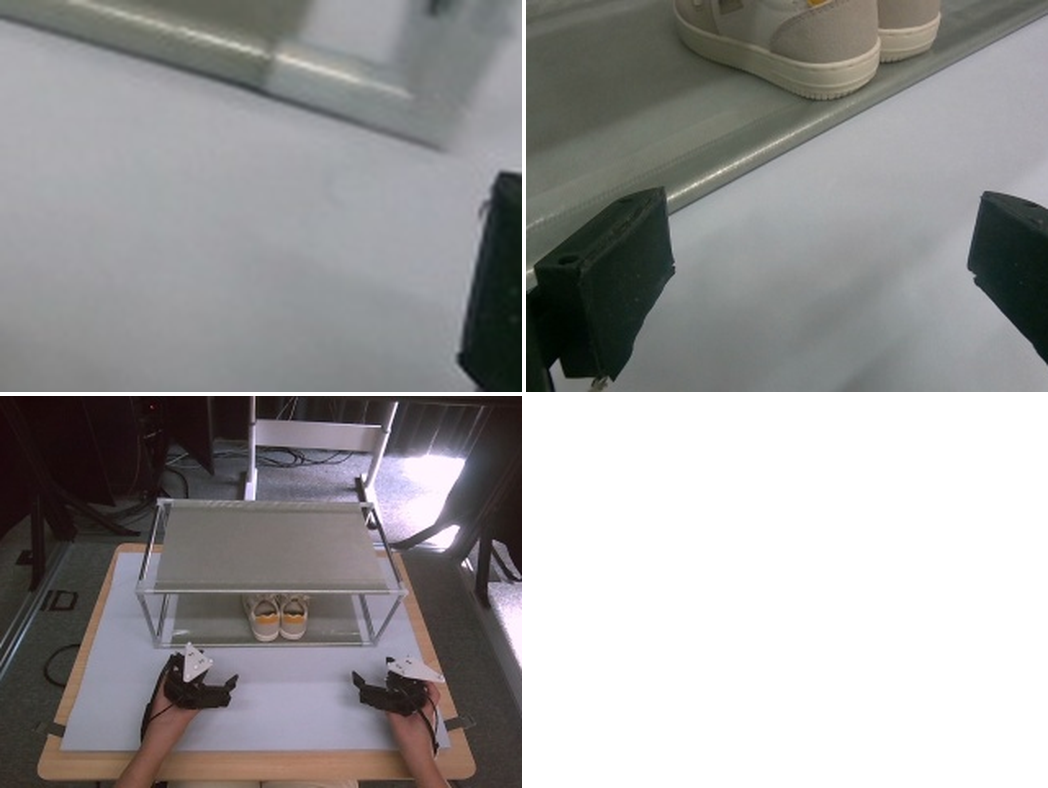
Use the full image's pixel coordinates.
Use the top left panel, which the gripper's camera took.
Query: Where along the depth axis is pixel (398, 131), counting from the camera in centimetres?
Result: approximately 17.0 centimeters
Query: I'd like to know which is nearer the camera: pixel (284, 386) or pixel (233, 95).
Result: pixel (284, 386)
Query: Please report the distance between the lens and pixel (331, 272). Use centimetres.
Result: approximately 14.9 centimeters
